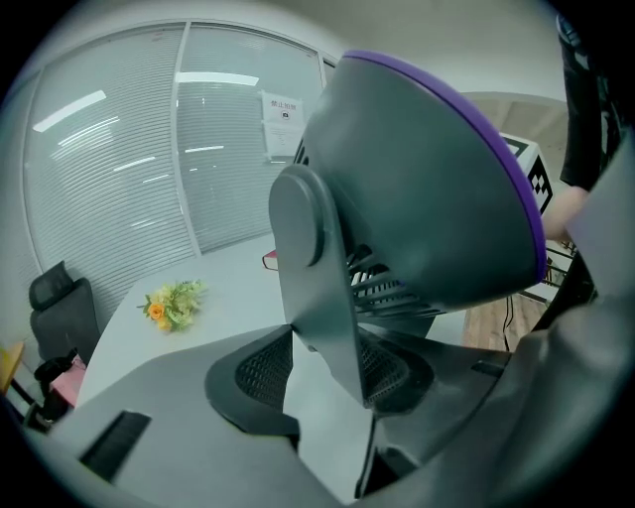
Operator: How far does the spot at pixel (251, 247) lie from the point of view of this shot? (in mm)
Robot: 758 millimeters.
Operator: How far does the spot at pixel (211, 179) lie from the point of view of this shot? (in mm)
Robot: 685 millimeters.
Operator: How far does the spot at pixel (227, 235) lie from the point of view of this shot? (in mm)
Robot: 829 millimeters.
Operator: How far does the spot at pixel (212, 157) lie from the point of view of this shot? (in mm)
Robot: 650 millimeters.
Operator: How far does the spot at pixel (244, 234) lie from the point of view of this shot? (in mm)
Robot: 900 millimeters.
